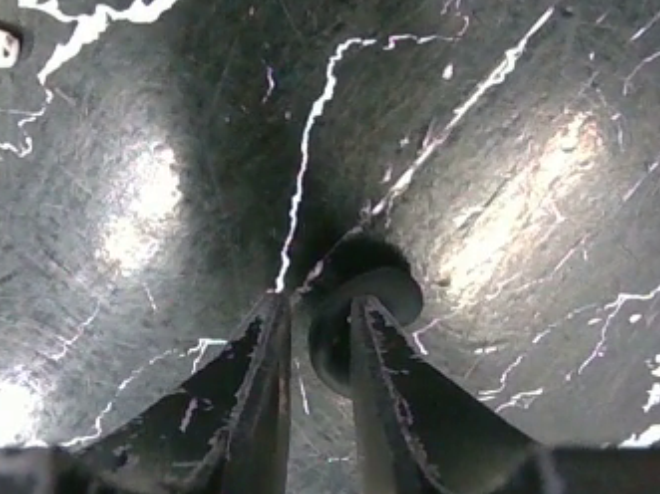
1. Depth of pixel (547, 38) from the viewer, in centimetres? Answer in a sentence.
The distance between the lens and pixel (547, 38) is 14.0 cm.
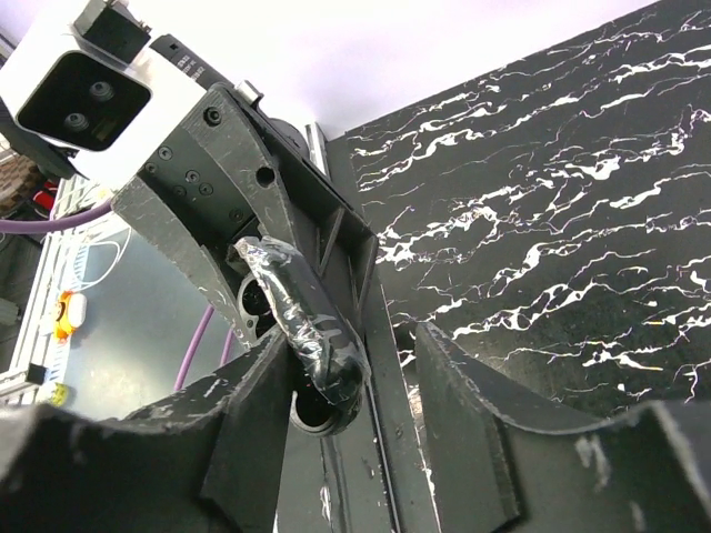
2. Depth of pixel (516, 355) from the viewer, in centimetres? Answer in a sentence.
The distance between the lens and pixel (516, 355) is 44.2 cm.
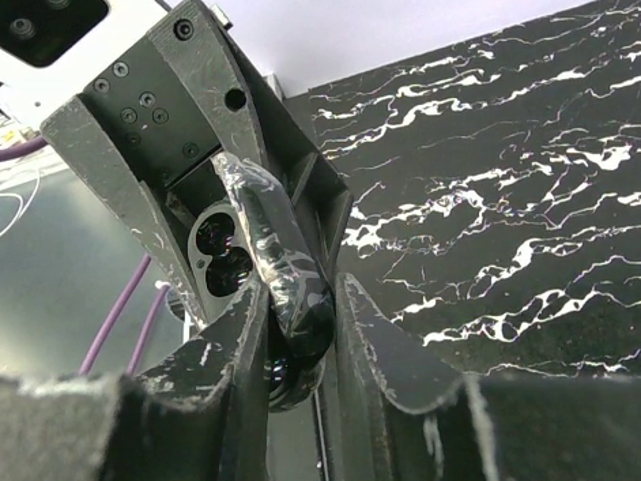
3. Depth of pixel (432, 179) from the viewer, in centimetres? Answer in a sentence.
The distance between the lens and pixel (432, 179) is 57.5 cm.
